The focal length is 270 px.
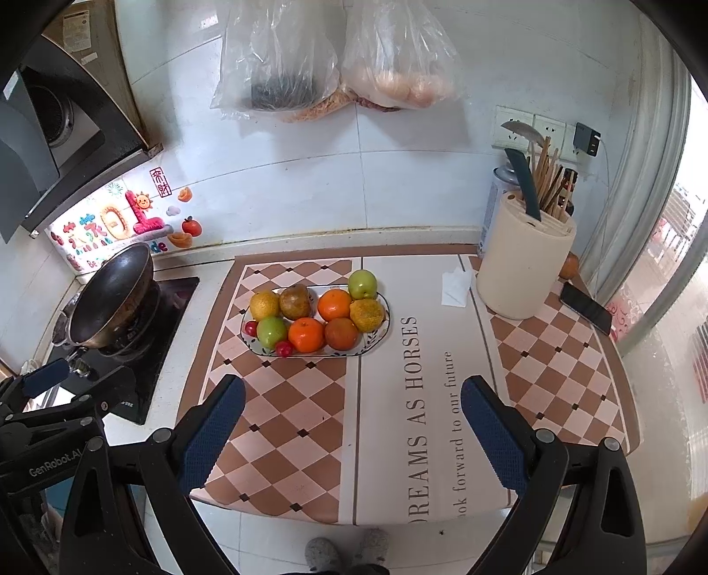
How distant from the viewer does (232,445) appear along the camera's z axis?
365 mm

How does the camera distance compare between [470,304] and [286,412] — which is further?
[470,304]

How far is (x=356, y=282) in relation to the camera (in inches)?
18.54

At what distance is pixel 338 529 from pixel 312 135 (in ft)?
2.144

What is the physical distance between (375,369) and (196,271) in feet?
1.788

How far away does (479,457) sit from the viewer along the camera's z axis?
32.0cm

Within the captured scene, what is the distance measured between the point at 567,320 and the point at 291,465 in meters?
0.587

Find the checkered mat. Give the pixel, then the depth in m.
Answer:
[288,425], 0.386 m

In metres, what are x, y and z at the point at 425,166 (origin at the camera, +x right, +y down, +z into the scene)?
(0.145, -0.266, 0.482)

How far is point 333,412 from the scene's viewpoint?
15.58 inches

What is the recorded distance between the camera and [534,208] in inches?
13.24

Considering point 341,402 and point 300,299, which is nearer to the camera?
point 341,402

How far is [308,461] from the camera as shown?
1.136 ft

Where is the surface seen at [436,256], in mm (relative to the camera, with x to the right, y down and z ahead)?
(192, -101, 594)

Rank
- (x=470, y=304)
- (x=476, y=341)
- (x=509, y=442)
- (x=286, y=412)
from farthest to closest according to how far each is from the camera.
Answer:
(x=470, y=304) → (x=476, y=341) → (x=286, y=412) → (x=509, y=442)

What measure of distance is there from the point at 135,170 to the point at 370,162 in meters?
0.559

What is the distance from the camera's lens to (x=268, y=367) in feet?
1.494

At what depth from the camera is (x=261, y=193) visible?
53.6 cm
